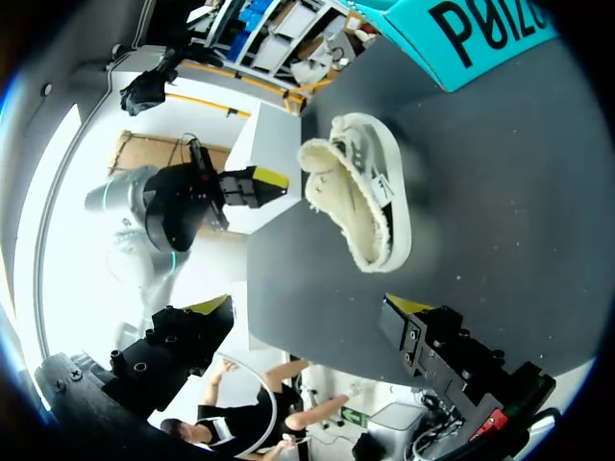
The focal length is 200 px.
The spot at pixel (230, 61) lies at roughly 1.54 m from the camera.
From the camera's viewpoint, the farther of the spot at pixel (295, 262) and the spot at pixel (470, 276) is the spot at pixel (295, 262).
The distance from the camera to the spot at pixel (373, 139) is 0.26 m.
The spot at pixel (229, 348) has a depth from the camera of 1.34 m.
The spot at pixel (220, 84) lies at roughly 1.60 m from the camera.
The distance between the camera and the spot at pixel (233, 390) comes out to 1.22 m.
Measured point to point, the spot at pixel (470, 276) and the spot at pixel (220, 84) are 2.37 m apart.
